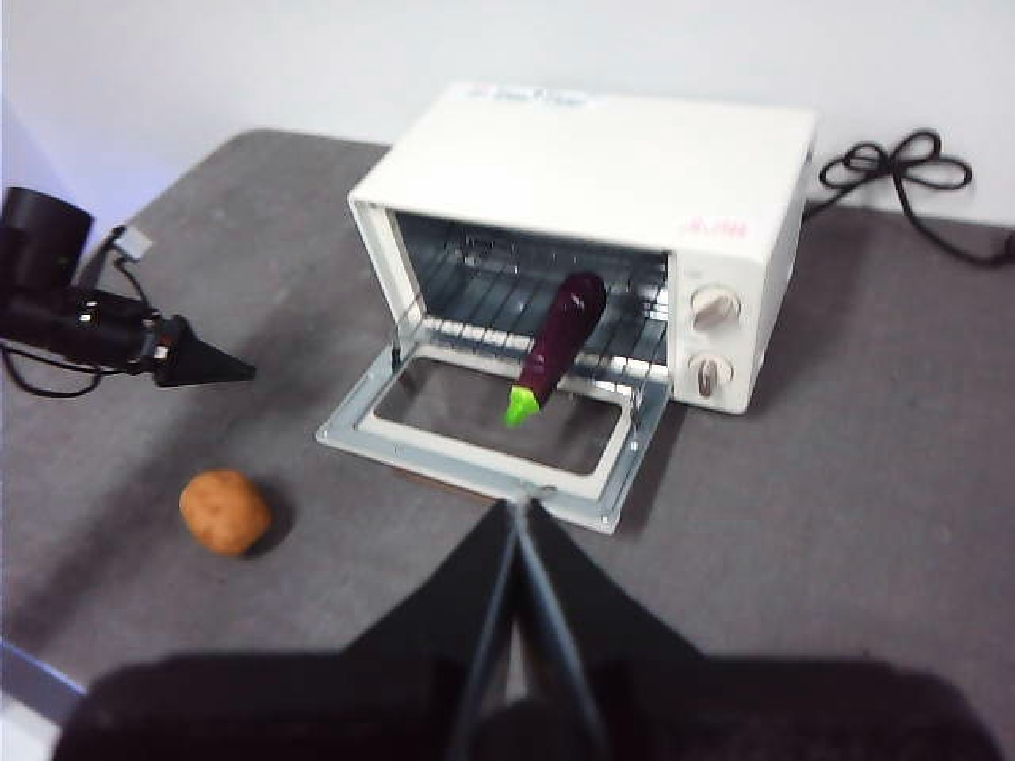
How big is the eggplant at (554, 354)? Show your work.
True size ≈ 14.8 cm
Opposite edges: (525, 418), (593, 272)
Size in pixels = √((593 − 525)² + (418 − 272)²) = 161 px
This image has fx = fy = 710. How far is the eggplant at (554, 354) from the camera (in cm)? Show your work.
Depth = focal length × true size ÷ size in pixels = 710 × 14.8 ÷ 161 = 65.3 cm
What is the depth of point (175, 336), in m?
0.593
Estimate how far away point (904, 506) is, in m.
0.581
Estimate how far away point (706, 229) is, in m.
0.527
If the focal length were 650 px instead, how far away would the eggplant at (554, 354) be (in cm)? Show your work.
Depth = focal length × true size ÷ size in pixels = 650 × 14.8 ÷ 161 = 59.8 cm
